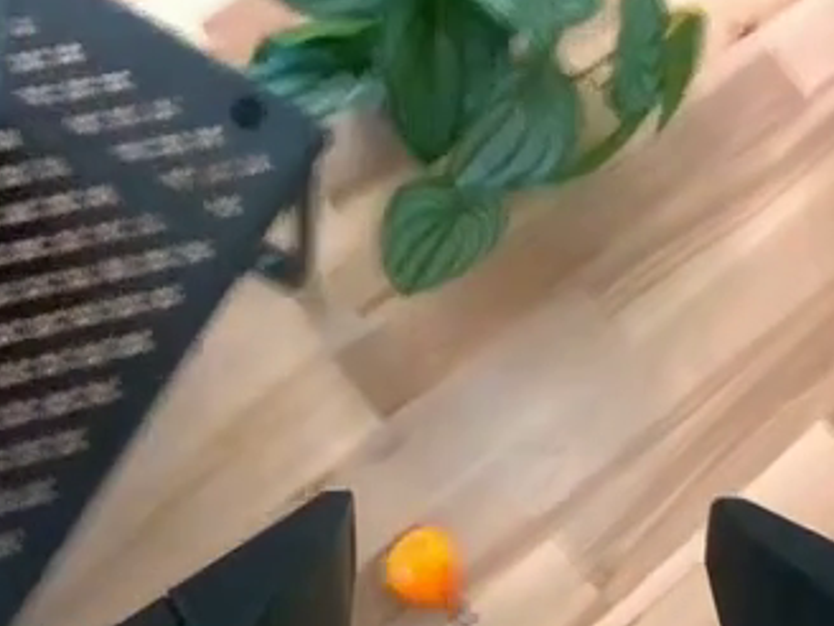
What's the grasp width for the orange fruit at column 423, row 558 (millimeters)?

The estimated width of the orange fruit at column 423, row 558 is 33 mm.

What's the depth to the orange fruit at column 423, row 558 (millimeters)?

The camera sees the orange fruit at column 423, row 558 at a depth of 348 mm.

